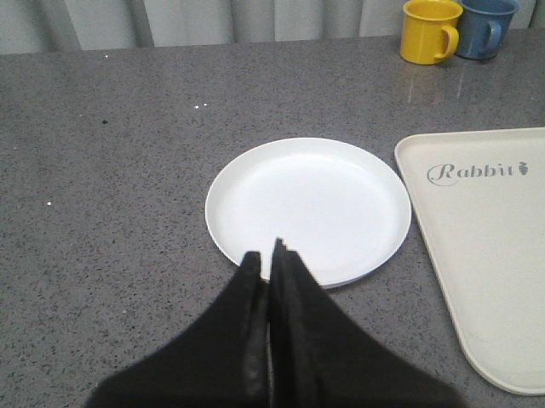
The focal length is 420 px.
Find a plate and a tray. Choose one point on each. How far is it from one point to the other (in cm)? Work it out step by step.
Plate: at (320, 195), depth ≈ 41.2 cm
Tray: at (475, 183), depth ≈ 40.5 cm
Offset in the image plane ≈ 14.9 cm
Depth offset = 41.2 - 40.5 = 0.7 cm
Distance = √(offset in the image plane² + depth offset²) = √(14.9² + 0.7²) = 14.9 cm
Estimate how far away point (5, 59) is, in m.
0.682
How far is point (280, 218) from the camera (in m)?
0.393
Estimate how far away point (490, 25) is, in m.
0.546
